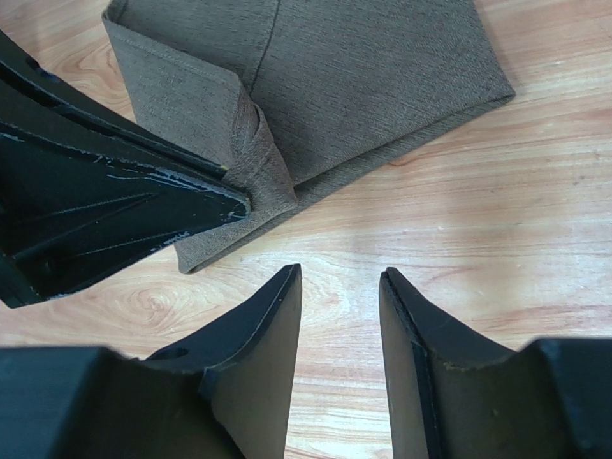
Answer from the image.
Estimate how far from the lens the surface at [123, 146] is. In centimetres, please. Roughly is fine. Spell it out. thirteen centimetres
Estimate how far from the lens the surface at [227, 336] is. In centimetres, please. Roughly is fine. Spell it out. nine centimetres
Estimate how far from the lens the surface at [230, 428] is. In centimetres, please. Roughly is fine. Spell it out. six centimetres
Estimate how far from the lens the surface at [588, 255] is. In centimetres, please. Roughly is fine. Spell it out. eighteen centimetres
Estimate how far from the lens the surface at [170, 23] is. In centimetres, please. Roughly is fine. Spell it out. thirty-one centimetres
